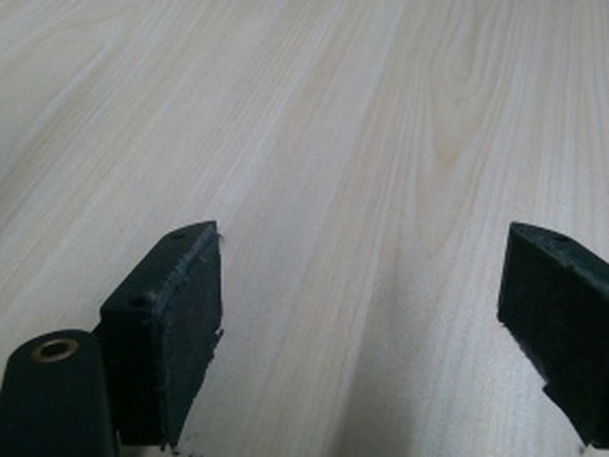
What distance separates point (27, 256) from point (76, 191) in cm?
2.8

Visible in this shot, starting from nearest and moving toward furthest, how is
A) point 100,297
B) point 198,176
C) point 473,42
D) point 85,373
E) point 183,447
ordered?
1. point 85,373
2. point 183,447
3. point 100,297
4. point 198,176
5. point 473,42

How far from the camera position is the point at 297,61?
213 mm

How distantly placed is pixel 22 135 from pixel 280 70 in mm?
108

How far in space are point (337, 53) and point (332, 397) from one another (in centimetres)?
15.5

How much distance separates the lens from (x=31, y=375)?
6.2 centimetres

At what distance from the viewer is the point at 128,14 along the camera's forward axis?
22.8 centimetres

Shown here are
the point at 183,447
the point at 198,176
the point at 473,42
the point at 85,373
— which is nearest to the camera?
the point at 85,373

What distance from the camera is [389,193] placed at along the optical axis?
174 millimetres

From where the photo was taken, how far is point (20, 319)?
0.471ft

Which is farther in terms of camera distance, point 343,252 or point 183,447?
point 343,252

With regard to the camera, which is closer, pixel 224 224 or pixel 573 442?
pixel 573 442

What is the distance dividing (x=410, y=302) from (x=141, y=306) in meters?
0.101

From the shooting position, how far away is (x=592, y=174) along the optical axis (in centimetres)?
18.2

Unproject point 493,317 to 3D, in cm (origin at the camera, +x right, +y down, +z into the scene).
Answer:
(6.0, 2.8, 14.8)

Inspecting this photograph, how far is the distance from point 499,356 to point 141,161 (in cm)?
14.2

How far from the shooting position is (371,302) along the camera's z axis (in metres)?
0.150

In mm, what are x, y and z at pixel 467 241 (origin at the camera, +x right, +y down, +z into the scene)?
(57, 5, 163)

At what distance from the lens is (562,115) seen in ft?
0.655

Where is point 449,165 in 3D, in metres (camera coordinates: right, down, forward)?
(0.057, -0.025, 0.182)

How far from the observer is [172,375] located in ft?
0.238

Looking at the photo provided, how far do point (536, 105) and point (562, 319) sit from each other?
0.153m

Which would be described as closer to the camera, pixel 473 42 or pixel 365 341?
pixel 365 341
